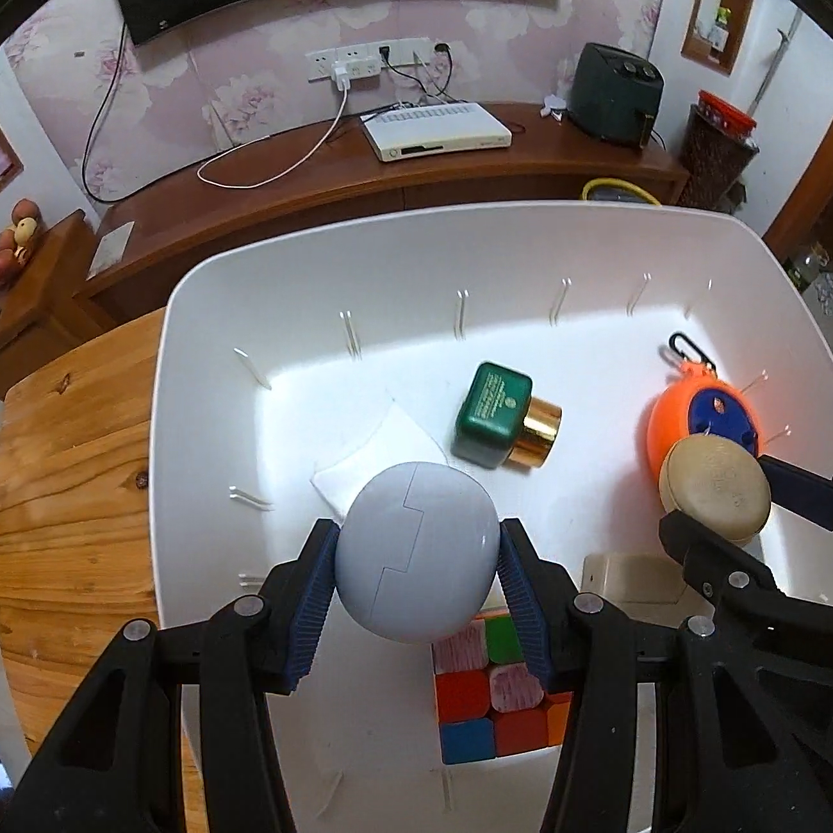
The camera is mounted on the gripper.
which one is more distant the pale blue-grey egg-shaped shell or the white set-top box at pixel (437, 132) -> the white set-top box
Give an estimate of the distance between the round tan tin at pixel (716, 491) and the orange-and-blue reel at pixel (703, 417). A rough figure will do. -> 6 cm
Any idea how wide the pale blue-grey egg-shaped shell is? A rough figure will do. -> 4 cm
